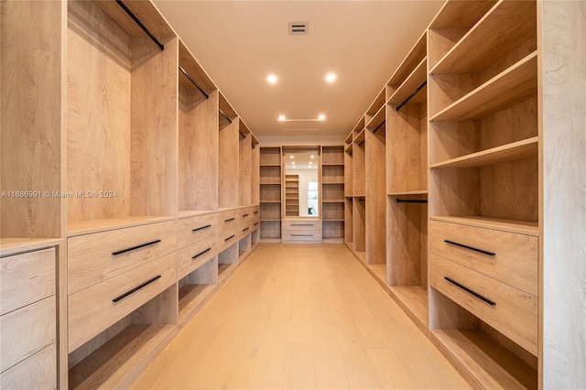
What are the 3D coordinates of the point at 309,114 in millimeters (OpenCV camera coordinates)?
(294, -1470, 4707)

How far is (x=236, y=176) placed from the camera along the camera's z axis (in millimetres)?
3570

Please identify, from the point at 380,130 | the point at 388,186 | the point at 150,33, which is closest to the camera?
the point at 150,33

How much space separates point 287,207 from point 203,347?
4.18 m

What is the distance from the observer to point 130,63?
187 cm

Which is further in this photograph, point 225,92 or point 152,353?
point 225,92

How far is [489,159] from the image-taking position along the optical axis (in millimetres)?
1430

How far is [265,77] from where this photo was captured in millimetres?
3285

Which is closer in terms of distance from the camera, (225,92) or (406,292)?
(406,292)

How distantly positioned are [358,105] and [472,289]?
3542 millimetres

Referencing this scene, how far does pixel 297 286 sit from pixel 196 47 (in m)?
2.74

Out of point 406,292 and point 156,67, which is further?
point 406,292

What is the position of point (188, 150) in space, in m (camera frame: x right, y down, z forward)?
(-1.10, -0.47, 2.70)

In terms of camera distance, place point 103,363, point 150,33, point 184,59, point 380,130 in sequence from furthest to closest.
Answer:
point 380,130, point 184,59, point 150,33, point 103,363

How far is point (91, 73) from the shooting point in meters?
1.56

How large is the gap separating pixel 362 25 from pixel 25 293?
110 inches

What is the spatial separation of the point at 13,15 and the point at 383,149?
11.1 feet

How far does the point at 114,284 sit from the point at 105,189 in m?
0.71

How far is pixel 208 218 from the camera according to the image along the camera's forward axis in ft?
8.03

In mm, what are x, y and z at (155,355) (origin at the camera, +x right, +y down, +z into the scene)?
(-819, 955, 1524)

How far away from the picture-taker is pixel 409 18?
222 centimetres

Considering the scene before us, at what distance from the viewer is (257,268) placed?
3.56 meters

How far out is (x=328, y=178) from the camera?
5.91 m
